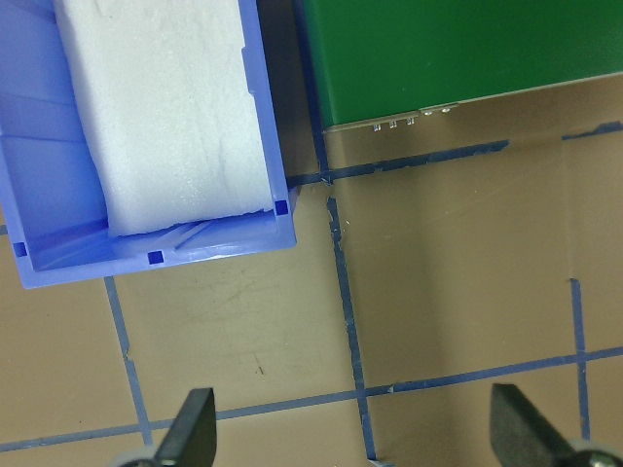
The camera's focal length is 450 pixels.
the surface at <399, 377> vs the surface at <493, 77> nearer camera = surface at <493, 77>
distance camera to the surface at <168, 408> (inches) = 19.6
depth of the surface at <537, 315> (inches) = 19.0
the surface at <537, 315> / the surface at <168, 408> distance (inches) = 16.3
